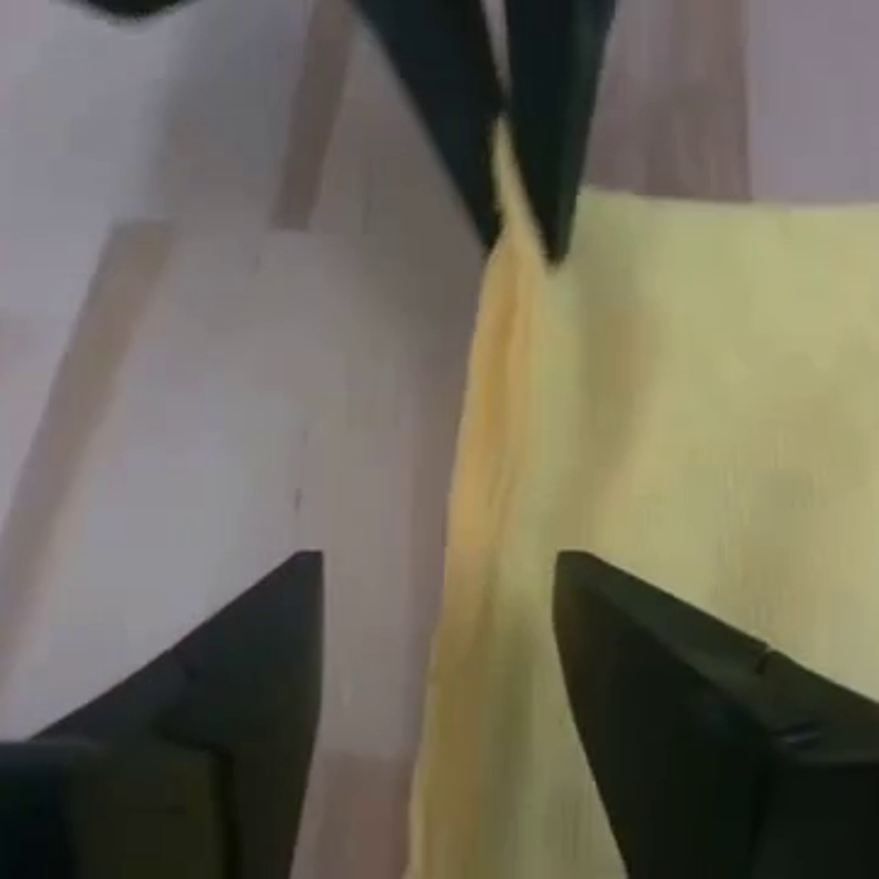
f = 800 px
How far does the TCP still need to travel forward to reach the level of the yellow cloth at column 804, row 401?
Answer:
3.8 cm.
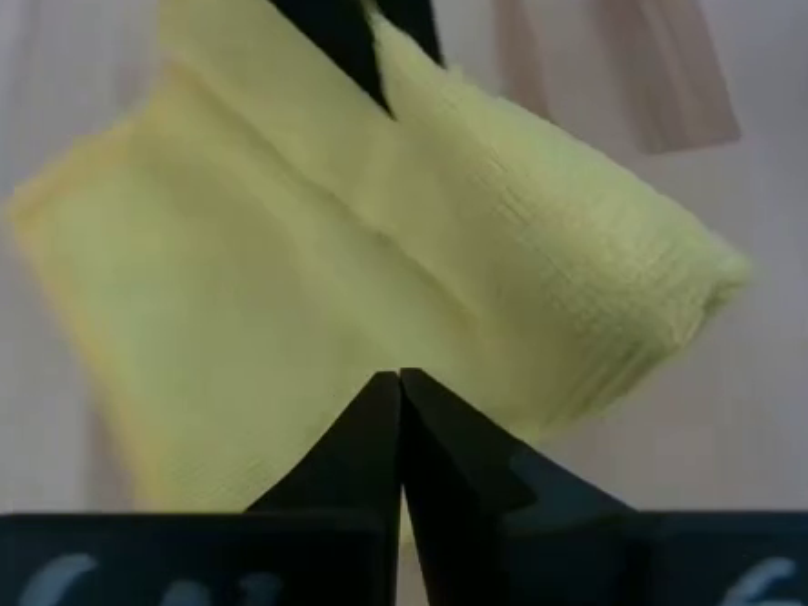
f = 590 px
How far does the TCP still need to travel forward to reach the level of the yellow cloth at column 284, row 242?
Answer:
5.1 cm.
